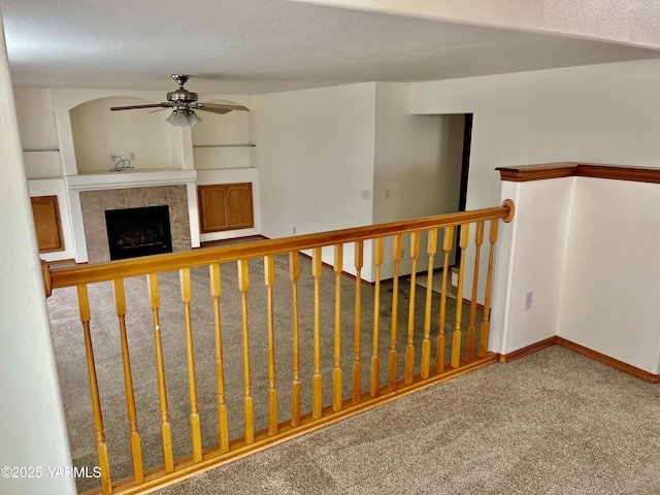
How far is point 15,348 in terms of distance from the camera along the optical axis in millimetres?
1457

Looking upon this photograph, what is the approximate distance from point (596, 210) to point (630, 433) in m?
1.36

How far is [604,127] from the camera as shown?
341 centimetres

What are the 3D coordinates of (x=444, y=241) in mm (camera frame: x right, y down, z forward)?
(659, -32, 2723)

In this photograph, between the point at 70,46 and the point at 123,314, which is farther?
the point at 70,46

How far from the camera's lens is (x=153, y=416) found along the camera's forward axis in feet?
9.23

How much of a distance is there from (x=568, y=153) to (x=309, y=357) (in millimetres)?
2527

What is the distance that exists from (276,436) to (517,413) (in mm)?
1308

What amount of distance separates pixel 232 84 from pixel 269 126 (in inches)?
74.8

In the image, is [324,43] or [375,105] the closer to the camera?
[324,43]

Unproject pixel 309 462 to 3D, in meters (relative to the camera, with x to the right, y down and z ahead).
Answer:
(-0.09, 1.00, 2.20)

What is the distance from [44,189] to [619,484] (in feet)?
21.4

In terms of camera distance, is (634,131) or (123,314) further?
(634,131)

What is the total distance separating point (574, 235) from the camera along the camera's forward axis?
3.22 meters

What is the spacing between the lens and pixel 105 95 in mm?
6055

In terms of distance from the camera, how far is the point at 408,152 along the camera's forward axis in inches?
203

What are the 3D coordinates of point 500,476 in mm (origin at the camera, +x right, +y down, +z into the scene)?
(760, 1022, 2117)

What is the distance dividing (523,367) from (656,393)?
0.73 meters

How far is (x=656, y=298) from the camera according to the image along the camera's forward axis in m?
2.86

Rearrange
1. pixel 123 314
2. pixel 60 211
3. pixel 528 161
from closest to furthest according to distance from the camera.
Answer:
pixel 123 314 → pixel 528 161 → pixel 60 211

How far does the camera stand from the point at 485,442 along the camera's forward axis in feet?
7.69

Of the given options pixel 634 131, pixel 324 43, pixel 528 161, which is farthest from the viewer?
pixel 528 161

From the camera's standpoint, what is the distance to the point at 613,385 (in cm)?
288
